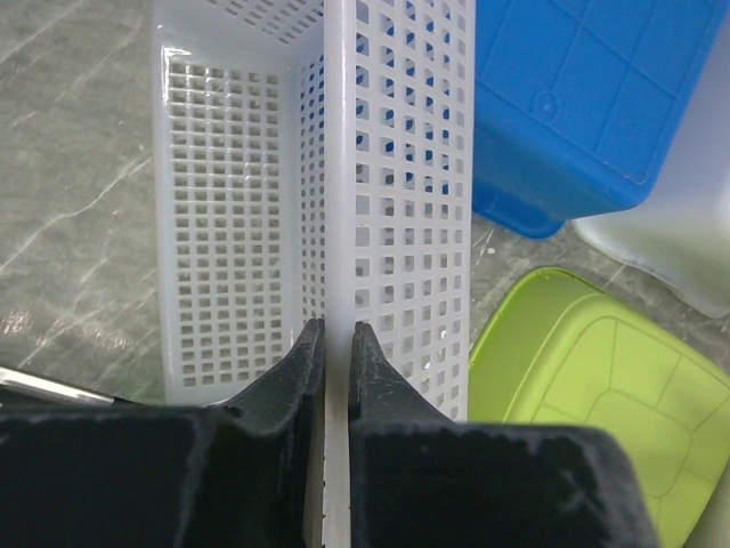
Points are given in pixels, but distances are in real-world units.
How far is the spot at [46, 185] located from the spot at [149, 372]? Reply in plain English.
approx 16.3 cm
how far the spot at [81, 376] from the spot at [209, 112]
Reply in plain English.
That's roughly 23.4 cm.
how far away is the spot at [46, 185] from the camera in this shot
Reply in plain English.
The camera is 32.4 cm from the spot at [46, 185].
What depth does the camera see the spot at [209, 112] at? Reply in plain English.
Approximately 28.3 cm.
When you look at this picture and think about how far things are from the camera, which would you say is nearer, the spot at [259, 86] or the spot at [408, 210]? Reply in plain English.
The spot at [408, 210] is the nearer one.
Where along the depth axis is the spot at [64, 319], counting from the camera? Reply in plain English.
34.2 cm from the camera.
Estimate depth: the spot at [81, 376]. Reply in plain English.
About 35.2 cm.
